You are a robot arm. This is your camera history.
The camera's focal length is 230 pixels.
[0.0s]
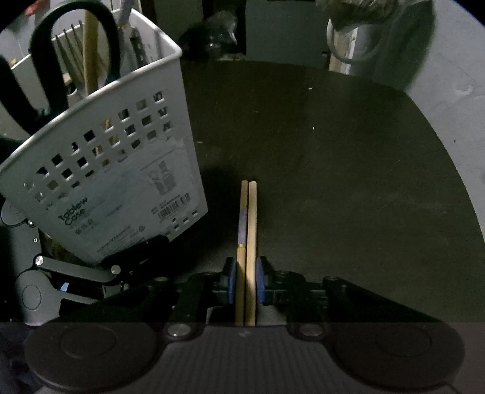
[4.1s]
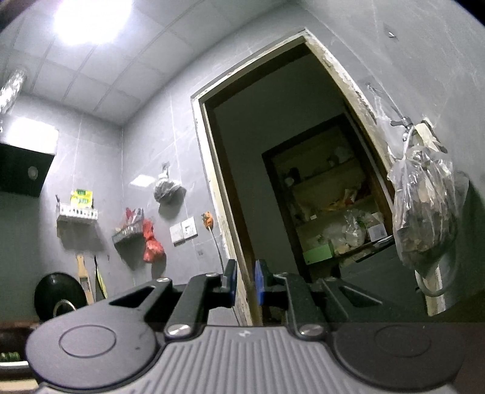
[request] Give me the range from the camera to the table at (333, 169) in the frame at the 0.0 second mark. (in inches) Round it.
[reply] roughly 9 inches
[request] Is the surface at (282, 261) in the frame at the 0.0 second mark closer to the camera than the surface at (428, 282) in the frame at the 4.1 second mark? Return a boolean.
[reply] true
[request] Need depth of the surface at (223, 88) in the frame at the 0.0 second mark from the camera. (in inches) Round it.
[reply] roughly 14 inches
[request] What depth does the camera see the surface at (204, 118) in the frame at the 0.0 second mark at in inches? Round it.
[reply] roughly 12 inches
